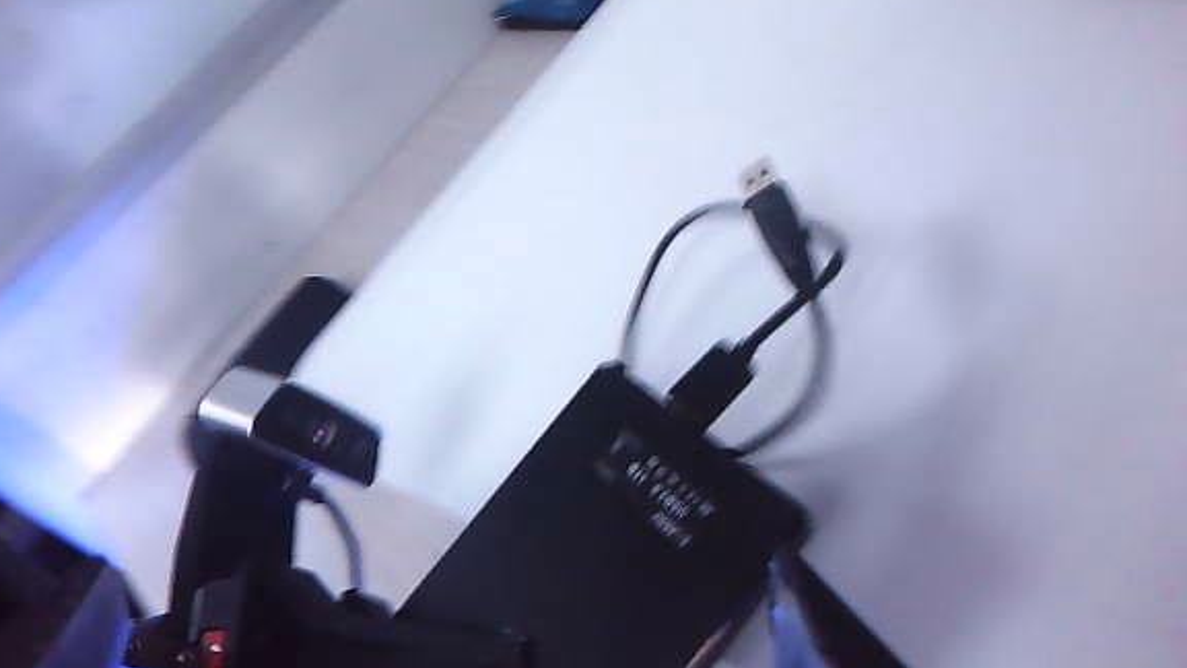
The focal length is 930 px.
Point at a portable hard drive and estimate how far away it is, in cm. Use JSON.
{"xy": [621, 547], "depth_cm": 26.8}
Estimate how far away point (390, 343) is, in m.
0.511
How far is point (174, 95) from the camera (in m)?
0.725
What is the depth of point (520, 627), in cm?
26.5
